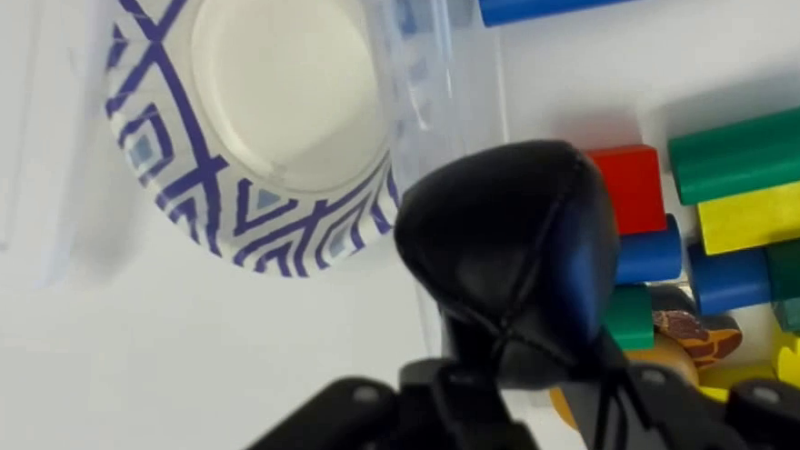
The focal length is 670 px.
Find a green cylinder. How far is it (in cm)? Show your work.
Pixel: (779, 148)
Endpoints: (753, 119), (768, 186)
Span in pixels = √((768 - 753)² + (186 - 119)²) = 69 px
Real span ≈ 2.7 cm
Distance = focal length × real span / span in pixels = 670 × 2.7 / 69 = 26.2 cm
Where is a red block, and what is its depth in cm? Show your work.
Pixel: (630, 166)
Endpoints: (621, 147), (631, 232)
Span in pixels = √((631 - 621)² + (232 - 147)²) = 86 px
Real span ≈ 3.5 cm
Distance = focal length × real span / span in pixels = 670 × 3.5 / 86 = 27.3 cm
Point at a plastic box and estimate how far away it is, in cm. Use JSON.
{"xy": [775, 28], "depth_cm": 25.6}
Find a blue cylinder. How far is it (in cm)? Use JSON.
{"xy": [727, 275], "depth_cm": 29.5}
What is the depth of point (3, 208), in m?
0.307
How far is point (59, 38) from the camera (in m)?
0.259
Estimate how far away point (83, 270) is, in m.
0.375
